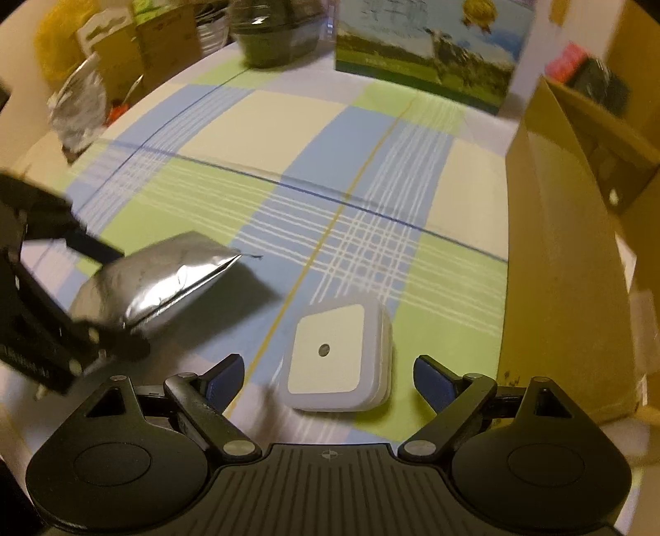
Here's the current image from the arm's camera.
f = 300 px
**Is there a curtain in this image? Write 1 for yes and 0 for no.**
0

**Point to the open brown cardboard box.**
<569, 247>

